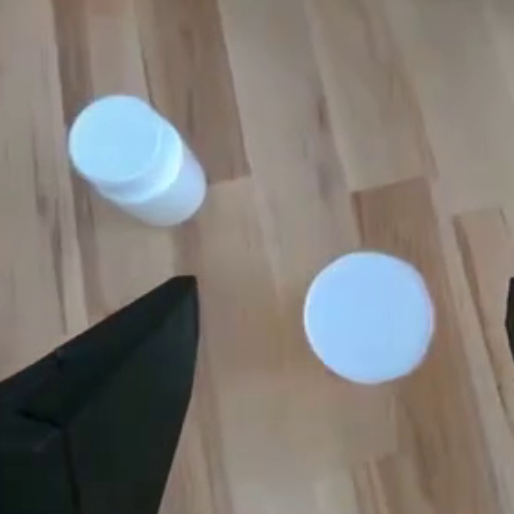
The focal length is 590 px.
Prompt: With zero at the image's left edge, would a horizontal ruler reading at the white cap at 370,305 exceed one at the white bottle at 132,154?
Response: yes

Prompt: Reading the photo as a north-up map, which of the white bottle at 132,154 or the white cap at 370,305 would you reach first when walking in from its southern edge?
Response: the white cap

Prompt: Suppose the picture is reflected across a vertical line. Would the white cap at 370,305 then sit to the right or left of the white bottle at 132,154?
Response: left

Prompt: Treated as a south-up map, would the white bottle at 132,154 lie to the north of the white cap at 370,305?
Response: no

